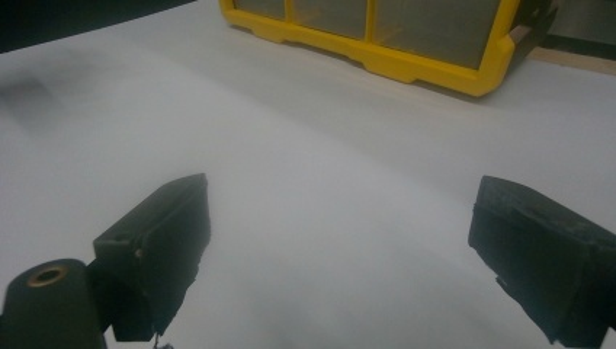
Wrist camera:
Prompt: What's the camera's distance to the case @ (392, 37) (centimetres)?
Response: about 31.5 centimetres

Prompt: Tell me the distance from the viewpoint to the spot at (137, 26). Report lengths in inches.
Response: about 20.5 inches

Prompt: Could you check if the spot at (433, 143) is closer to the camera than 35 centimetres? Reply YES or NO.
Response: YES

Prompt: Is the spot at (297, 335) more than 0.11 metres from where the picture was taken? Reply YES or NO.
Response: YES

